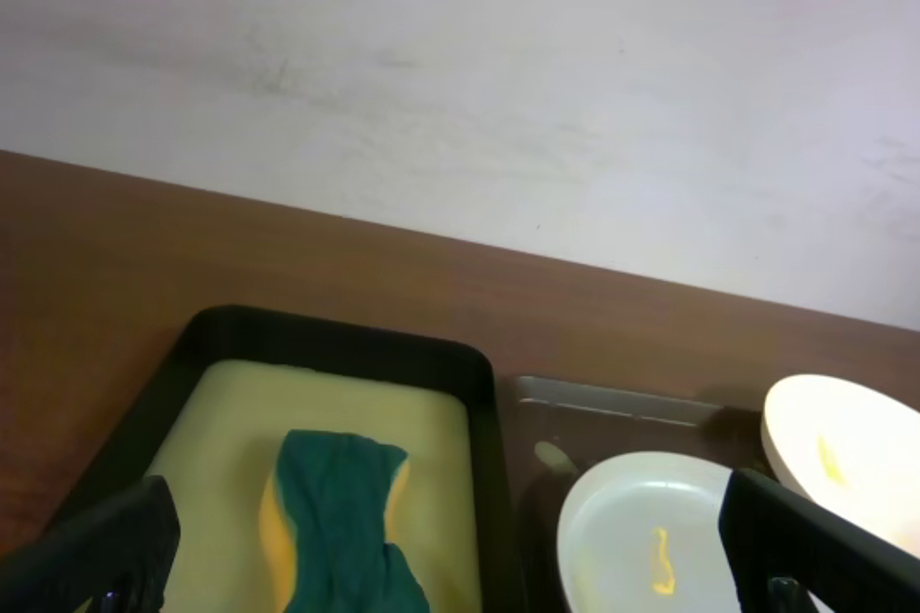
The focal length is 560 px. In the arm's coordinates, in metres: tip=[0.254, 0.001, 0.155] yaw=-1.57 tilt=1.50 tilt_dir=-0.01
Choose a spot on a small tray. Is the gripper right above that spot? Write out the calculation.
Small tray: at (566, 419)
Where the gripper would land: below the image
Offset right in the image ≈ 0.121 m
Offset up in the image ≈ 0.236 m
Image right, in the arm's axes = (cos(yaw), sin(yaw)) = (cos(-1.57), sin(-1.57)) = (0.001, -1.000)
Image up, in the arm's axes = (-sin(yaw), cos(yaw)) = (1.000, 0.001)
Move = offset right × image right + offset up × image up = 0.121 × (0.001, -1.000) + 0.236 × (1.000, 0.001) = (0.236, -0.121) m
New position = tip + move = (0.254, 0.001) + (0.236, -0.121) = (0.490, -0.120) m
Distance to move = √(0.236² + (-0.121)²) = 0.265 m
Lined up (within 0.02 m)? 0.265 ≥ 0.02, so no
